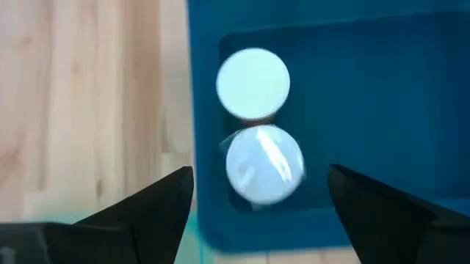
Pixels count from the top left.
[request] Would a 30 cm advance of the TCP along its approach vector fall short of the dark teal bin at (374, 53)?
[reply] No.
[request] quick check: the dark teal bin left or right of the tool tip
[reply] I'd say right.
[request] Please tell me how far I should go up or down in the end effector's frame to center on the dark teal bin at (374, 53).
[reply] Go 5.1 cm up.
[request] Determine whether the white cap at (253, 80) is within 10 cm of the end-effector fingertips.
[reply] Yes.
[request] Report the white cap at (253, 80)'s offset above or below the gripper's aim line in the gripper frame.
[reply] Shift 3.7 cm up.
